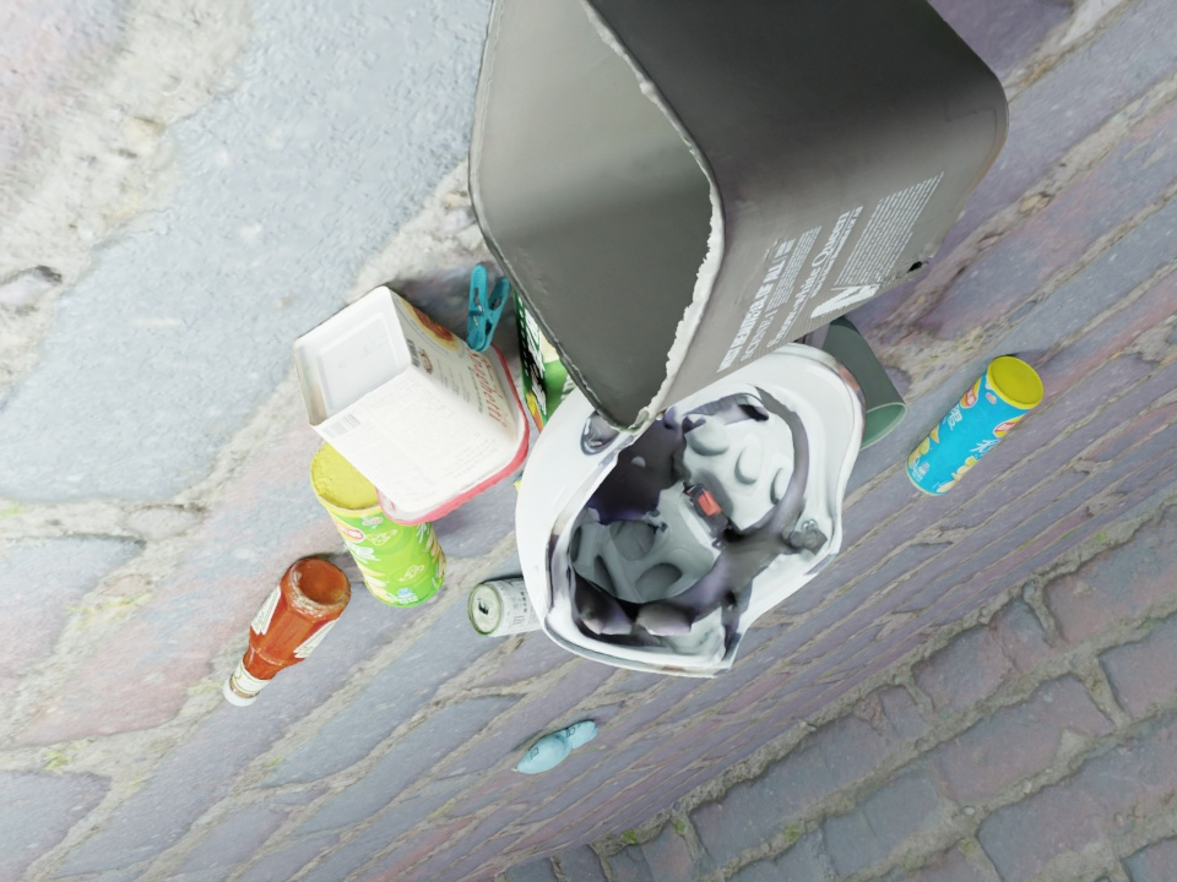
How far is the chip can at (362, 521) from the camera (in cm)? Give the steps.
Opposite edges: (325, 442), (416, 606)
True span across the view ~ 14.9 cm
Span in the image = sqrt((416 - 325)**2 + (606 - 442)**2) = 188 px
Focal length ~ 1130 px
Distance from the camera = focal length * true span / span in the image = 1130 * 14.9 / 188 = 89.6 cm
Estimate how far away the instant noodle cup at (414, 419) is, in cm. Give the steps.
Opposite edges: (340, 312), (492, 486)
True span across the view ~ 15.0 cm
Span in the image = sqrt((492 - 340)**2 + (486 - 312)**2) = 231 px
Distance from the camera = focal length * true span / span in the image = 1130 * 15.0 / 231 = 73.4 cm
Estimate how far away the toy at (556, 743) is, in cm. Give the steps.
Opposite edges: (518, 772), (594, 721)
True span across the view ~ 15.5 cm
Span in the image = sqrt((594 - 518)**2 + (772 - 721)**2) = 92 px
Distance from the camera = focal length * true span / span in the image = 1130 * 15.5 / 92 = 190.4 cm
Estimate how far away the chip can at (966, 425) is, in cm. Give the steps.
Opposite edges: (913, 484), (1032, 366)
True span across the view ~ 20.5 cm
Span in the image = sqrt((1032 - 913)**2 + (484 - 366)**2) = 168 px
Distance from the camera = focal length * true span / span in the image = 1130 * 20.5 / 168 = 137.9 cm
